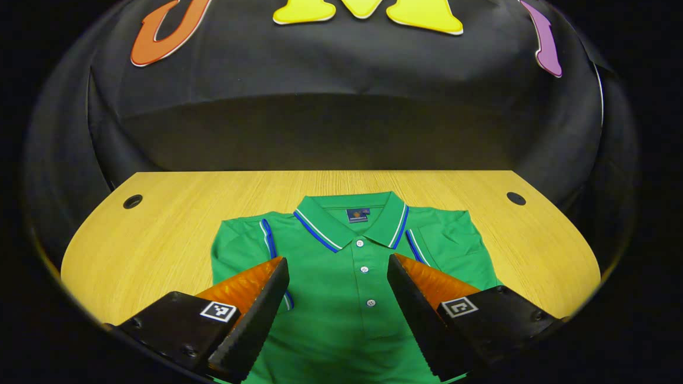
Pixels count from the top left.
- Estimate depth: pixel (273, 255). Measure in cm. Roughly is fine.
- about 20 cm
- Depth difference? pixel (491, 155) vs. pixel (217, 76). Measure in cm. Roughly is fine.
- about 15 cm
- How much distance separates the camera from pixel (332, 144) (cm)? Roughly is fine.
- about 32 cm
